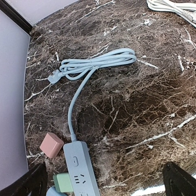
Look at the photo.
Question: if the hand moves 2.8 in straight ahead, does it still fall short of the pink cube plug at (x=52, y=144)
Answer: Yes

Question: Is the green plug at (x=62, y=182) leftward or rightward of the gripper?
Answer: left

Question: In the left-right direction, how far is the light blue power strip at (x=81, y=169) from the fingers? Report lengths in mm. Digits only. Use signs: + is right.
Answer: -43

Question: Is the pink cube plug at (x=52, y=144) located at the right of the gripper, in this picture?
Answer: No

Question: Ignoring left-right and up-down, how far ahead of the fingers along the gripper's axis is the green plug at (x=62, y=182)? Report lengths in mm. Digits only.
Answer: 87

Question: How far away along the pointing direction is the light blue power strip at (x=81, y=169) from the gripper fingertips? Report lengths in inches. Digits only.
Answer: 3.9

